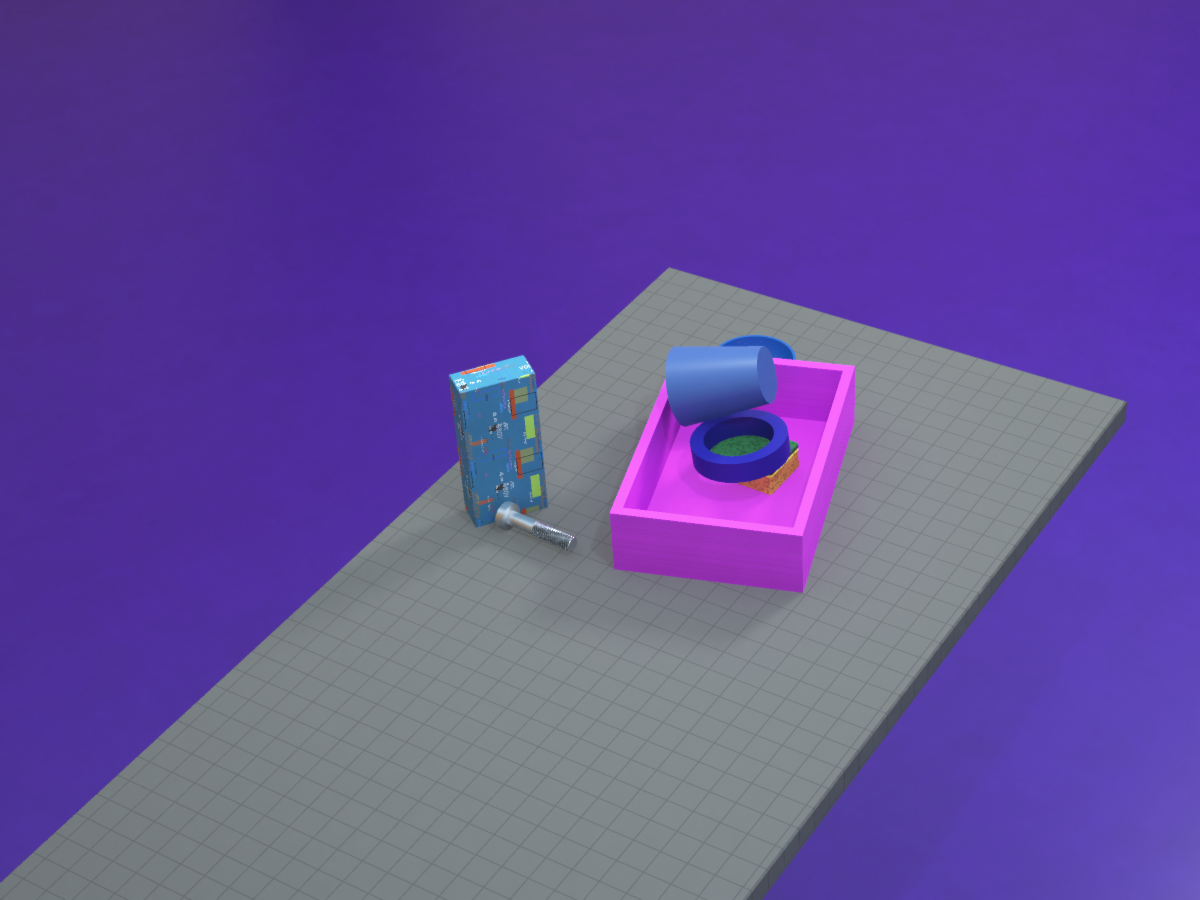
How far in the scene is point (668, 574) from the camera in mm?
2435

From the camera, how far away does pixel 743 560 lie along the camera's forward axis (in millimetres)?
2397

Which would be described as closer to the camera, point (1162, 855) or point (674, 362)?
point (674, 362)

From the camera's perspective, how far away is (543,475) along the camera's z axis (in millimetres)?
2513

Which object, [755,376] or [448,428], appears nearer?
[755,376]

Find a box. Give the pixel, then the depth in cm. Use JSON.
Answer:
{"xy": [499, 438], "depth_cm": 246.4}

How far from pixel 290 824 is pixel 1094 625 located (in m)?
1.458

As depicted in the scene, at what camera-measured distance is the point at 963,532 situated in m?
2.463

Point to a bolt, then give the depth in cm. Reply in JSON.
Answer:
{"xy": [531, 526], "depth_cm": 248.3}

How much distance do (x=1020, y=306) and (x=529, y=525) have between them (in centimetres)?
164.6

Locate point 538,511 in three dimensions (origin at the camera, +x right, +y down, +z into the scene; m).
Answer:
(-0.066, 0.066, 2.536)

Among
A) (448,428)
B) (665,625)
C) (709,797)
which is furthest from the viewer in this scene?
(448,428)

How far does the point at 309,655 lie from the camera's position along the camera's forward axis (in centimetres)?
237.2

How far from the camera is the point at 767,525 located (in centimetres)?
237.4

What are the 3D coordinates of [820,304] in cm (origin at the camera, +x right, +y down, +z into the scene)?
(37.0, -24.4, 394.5)

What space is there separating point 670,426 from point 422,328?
1.435 meters

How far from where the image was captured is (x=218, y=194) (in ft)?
14.306

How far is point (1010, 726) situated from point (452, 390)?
1060 mm

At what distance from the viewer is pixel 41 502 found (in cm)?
364.1
